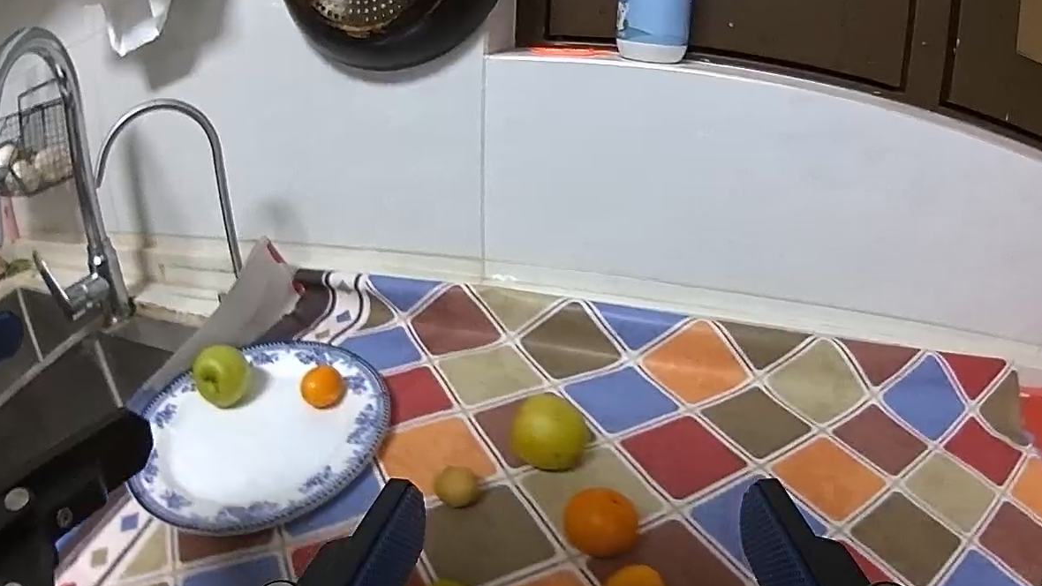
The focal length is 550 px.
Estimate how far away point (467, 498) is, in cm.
31.3
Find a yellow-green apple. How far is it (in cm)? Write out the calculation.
Position in the image: (546, 431)
Edge pixels: (514, 416), (586, 452)
Size in pixels = √((586 - 514)² + (452 - 416)²) = 80 px
Physical size ≈ 5.2 cm
Distance from the camera = focal length × physical size / size in pixels = 550 × 5.2 / 80 = 35.8 cm
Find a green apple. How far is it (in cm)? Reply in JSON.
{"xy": [221, 373], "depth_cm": 35.5}
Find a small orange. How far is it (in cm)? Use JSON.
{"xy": [323, 386], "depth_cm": 37.7}
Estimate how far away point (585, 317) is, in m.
0.47
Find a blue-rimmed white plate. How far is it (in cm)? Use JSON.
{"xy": [177, 507], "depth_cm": 27.0}
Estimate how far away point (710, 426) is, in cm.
40.4
